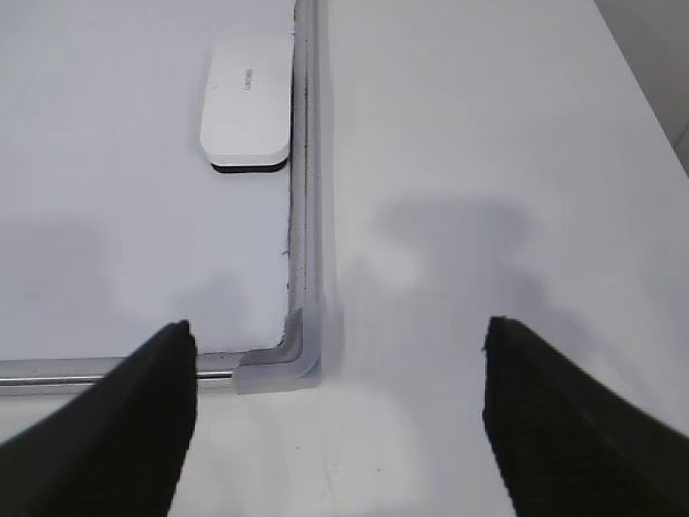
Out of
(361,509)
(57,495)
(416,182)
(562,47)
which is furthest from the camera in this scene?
(562,47)

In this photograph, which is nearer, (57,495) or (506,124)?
(57,495)

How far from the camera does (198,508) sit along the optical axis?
27.6 cm

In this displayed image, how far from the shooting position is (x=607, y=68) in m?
0.47

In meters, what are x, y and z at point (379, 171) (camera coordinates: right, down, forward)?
(0.026, -0.063, 0.403)

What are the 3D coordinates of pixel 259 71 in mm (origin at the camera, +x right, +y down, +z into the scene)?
(-65, -142, 418)

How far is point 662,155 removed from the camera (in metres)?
0.41

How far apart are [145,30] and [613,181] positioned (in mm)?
406

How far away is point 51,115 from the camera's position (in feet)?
1.39

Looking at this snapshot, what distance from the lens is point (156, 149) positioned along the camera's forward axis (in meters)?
0.41

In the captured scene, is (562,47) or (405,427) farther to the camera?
(562,47)

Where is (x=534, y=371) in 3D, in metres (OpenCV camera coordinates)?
(0.032, 0.019, 0.094)

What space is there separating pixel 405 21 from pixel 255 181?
9.33 inches

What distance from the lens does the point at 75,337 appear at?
0.32m

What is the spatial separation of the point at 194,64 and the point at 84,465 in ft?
1.45

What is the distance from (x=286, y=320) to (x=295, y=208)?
0.08 m

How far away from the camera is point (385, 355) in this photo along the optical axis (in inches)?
12.66

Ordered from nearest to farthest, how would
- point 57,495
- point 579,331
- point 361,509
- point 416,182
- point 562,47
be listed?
point 57,495 → point 361,509 → point 579,331 → point 416,182 → point 562,47

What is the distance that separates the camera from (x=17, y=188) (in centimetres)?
38.3

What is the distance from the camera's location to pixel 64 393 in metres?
0.31

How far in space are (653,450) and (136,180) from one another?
14.71 inches

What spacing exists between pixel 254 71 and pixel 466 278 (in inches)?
8.69

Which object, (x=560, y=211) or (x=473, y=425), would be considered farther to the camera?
(x=560, y=211)
